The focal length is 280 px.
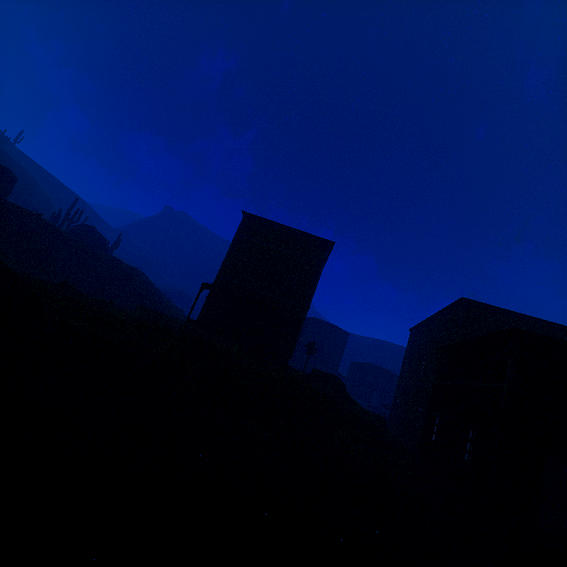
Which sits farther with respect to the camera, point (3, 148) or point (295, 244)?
point (3, 148)

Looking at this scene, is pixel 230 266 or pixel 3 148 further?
pixel 3 148

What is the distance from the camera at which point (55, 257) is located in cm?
2680

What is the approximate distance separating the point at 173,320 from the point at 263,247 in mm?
10145

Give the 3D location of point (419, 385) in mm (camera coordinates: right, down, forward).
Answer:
(11235, 8454, 23422)

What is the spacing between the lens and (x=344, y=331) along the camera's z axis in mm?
50469

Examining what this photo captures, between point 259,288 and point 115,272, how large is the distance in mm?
21592

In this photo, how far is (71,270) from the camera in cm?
2841

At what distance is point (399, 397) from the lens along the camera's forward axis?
28.7 meters

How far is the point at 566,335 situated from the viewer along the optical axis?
58.9 ft

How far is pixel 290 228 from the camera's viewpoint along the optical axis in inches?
960

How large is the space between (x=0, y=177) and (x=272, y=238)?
33.0 m

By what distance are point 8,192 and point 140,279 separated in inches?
662

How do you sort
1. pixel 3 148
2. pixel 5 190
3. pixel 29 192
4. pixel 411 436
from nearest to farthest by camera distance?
pixel 411 436, pixel 5 190, pixel 29 192, pixel 3 148

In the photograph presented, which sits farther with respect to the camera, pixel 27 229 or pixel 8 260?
pixel 27 229

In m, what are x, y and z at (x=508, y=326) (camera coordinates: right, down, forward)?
(14.77, 2.83, 18.64)

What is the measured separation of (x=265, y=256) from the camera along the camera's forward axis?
23953 millimetres

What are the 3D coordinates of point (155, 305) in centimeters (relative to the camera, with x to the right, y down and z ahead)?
(-1596, 271, 3534)

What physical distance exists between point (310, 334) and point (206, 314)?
29.7 metres

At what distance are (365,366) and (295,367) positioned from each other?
1329 centimetres

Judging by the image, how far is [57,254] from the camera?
2728cm

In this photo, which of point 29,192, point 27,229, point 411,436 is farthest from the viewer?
point 29,192

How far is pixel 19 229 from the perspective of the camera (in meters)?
24.9
